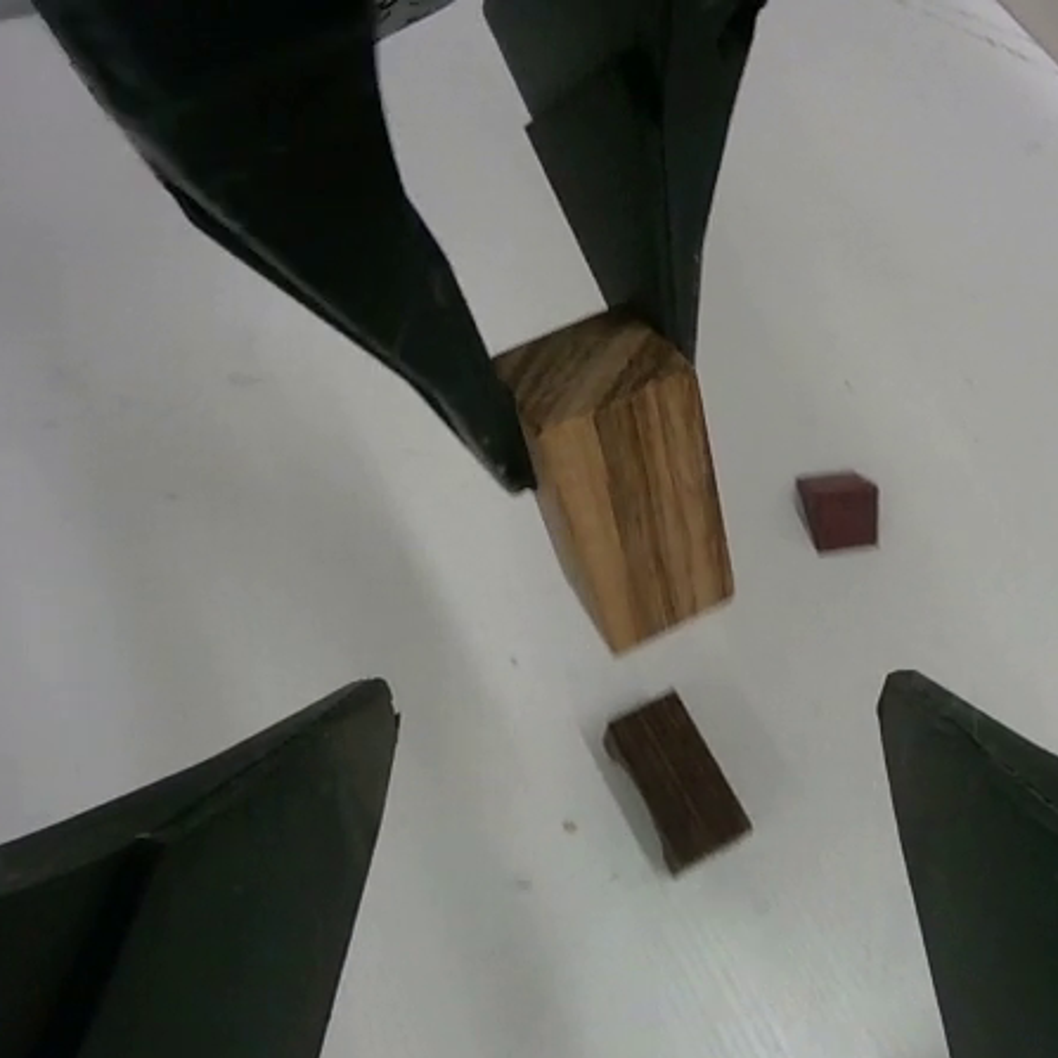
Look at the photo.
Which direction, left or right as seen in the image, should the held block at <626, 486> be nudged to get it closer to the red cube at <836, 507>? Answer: right
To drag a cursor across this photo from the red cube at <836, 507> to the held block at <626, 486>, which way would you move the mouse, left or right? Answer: left
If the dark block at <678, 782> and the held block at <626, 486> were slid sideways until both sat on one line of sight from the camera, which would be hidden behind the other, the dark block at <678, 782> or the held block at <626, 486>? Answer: the dark block
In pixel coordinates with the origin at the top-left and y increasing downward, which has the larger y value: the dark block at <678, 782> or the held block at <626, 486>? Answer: the dark block
